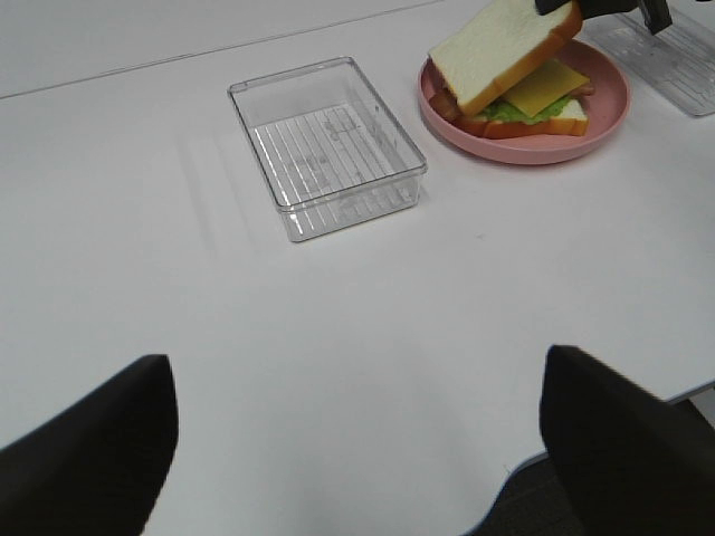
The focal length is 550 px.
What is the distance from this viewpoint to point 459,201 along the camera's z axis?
0.502 m

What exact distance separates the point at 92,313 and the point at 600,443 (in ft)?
1.378

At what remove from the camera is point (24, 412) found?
38.2 cm

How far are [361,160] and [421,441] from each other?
28.2 centimetres

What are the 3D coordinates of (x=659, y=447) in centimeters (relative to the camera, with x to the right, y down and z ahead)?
(4.4, 2.9, 8.0)

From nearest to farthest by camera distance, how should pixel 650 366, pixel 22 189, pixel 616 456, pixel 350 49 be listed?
pixel 616 456 → pixel 650 366 → pixel 22 189 → pixel 350 49

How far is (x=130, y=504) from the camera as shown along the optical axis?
98mm

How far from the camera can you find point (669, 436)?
81 millimetres

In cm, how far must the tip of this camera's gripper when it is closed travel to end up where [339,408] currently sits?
26.8

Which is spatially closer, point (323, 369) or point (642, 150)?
point (323, 369)

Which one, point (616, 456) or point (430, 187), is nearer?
point (616, 456)

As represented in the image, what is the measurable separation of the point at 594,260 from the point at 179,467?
347mm

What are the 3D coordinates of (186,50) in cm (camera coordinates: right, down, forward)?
(-20.9, -23.8, 68.6)

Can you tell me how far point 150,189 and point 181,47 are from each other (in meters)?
0.256

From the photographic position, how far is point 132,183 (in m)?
0.531

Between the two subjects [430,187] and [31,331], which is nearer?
[31,331]

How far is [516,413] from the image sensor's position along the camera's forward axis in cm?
36.9

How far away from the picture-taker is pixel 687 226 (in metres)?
0.473

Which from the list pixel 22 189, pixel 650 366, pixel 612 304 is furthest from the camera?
pixel 22 189

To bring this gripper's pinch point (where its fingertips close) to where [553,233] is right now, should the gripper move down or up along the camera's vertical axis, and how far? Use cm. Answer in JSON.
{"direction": "up", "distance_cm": 4.0}

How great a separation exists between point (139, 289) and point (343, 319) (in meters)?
0.169

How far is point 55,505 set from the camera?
75 mm

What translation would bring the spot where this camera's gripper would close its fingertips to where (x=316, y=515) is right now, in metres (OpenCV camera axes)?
(-0.023, 0.131, 0.212)

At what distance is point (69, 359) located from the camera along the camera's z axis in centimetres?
40.8

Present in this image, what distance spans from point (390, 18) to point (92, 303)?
511 mm

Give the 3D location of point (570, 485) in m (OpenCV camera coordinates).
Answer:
(0.042, 0.047, 0.109)

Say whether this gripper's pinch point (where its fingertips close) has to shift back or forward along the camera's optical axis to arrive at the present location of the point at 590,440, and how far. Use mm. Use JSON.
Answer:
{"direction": "back", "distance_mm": 21}
